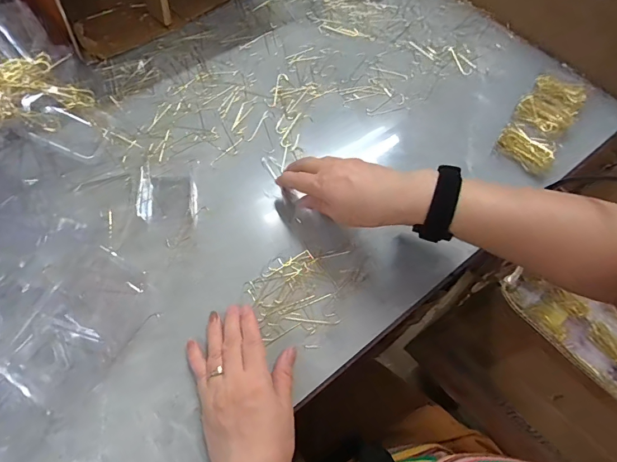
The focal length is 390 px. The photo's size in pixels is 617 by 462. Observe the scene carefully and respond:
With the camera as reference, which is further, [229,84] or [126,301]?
[229,84]

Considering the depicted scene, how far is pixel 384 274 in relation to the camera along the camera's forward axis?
1.455 feet

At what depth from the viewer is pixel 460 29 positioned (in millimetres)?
680

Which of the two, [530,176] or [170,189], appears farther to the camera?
[530,176]

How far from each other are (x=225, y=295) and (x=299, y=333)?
0.088 metres

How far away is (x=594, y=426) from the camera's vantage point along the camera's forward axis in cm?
56.4

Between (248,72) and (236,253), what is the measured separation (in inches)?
11.96

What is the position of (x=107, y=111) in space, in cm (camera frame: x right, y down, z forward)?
(-26.6, -15.8, 50.6)

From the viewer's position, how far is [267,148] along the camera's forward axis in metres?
0.514

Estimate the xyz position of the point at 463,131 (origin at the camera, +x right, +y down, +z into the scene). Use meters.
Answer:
(0.215, -0.139, 0.552)

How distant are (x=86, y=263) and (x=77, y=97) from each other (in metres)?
0.191

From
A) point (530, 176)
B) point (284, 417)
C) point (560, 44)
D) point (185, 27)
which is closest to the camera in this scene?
point (284, 417)

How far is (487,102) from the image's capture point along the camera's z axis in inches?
22.68

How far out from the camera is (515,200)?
13.46 inches

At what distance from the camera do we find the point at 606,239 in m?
0.308

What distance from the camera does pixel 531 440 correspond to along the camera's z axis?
734mm

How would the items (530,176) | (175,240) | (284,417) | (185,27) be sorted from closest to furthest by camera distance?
(284,417), (175,240), (530,176), (185,27)

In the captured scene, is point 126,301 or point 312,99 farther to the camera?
point 312,99

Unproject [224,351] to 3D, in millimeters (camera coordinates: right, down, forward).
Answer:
(-78, 112, 363)

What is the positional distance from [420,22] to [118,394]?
71.6cm

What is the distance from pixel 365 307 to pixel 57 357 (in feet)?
1.018

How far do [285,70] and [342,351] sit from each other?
1.375 feet

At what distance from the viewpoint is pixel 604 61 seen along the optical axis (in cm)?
64.6
